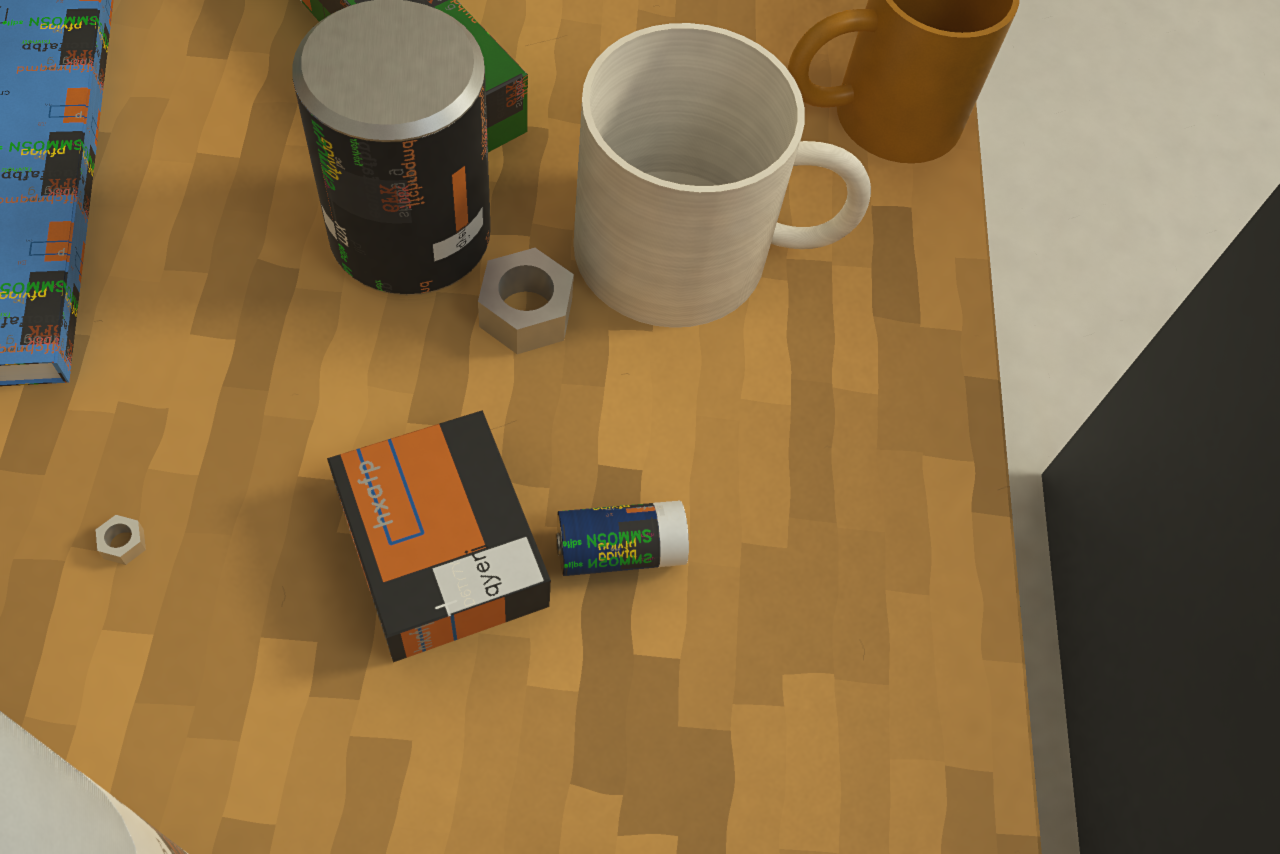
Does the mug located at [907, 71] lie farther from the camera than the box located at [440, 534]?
Yes

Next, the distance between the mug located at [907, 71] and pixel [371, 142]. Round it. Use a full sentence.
The 3D distance between the mug located at [907, 71] and pixel [371, 142] comes to 25 cm.

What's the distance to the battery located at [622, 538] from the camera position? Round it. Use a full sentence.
The distance from the camera to the battery located at [622, 538] is 48 cm.

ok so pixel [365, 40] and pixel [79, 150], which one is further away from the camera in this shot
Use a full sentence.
Of pixel [365, 40] and pixel [79, 150], the one with the larger depth is pixel [79, 150].

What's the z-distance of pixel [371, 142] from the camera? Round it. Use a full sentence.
Relative to the camera, pixel [371, 142] sits at a depth of 47 cm.

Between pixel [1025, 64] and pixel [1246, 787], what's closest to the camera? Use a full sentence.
In this photo, of pixel [1025, 64] and pixel [1246, 787], the one closer to the camera is pixel [1246, 787].

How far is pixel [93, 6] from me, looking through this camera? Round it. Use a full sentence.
From the viewpoint of this photo, pixel [93, 6] is 61 cm away.

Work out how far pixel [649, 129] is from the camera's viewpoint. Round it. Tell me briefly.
The depth at pixel [649, 129] is 57 cm.

